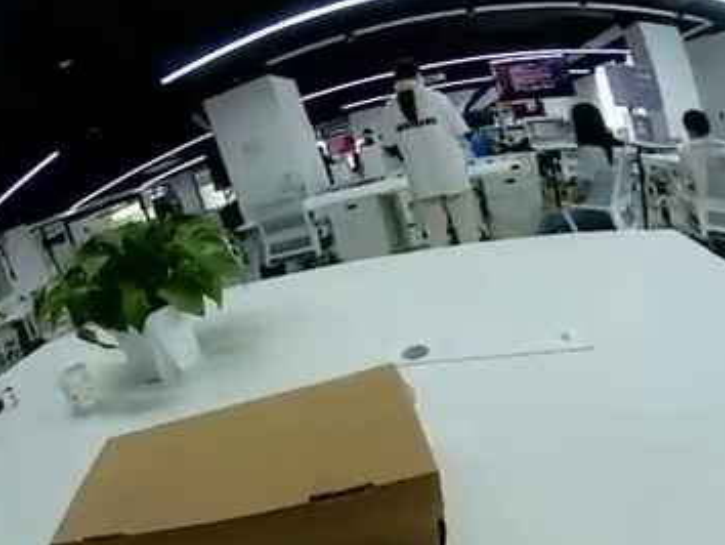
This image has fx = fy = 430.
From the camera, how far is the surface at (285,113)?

Approximately 5.47 meters

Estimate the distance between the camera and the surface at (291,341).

Approximately 0.75 meters

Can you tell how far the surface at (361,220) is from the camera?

Approximately 3.37 meters

